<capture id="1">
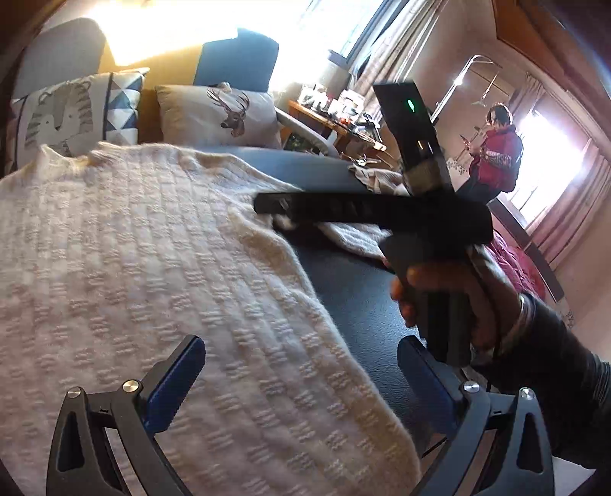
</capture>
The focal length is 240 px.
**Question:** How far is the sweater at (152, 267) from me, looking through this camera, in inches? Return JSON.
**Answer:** {"value_in": 6.7}

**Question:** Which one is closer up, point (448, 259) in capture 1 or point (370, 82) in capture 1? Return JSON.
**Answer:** {"value": "point (448, 259) in capture 1"}

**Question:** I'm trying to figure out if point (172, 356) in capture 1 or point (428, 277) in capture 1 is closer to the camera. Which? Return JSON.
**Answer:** {"value": "point (172, 356) in capture 1"}

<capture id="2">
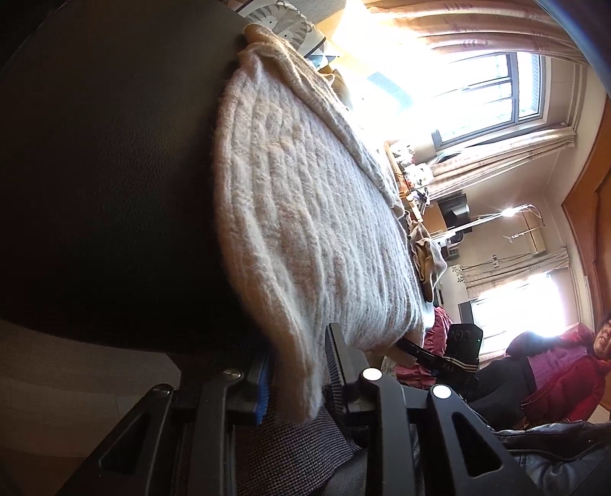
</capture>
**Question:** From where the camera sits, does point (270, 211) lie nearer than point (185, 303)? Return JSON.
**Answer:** {"value": false}

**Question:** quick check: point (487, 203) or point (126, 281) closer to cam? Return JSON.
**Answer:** {"value": "point (126, 281)"}

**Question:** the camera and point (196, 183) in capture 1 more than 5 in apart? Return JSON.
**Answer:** {"value": true}

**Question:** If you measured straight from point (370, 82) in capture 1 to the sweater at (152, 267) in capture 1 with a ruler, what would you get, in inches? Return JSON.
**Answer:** {"value_in": 73.4}

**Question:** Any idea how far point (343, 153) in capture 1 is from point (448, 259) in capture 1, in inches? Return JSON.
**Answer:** {"value_in": 51.9}

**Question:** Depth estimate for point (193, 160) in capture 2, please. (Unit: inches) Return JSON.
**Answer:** {"value_in": 4.3}

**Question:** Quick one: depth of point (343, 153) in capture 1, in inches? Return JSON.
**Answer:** {"value_in": 48.9}

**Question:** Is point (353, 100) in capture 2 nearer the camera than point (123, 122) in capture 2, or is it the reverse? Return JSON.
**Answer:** {"value": "point (123, 122) in capture 2"}

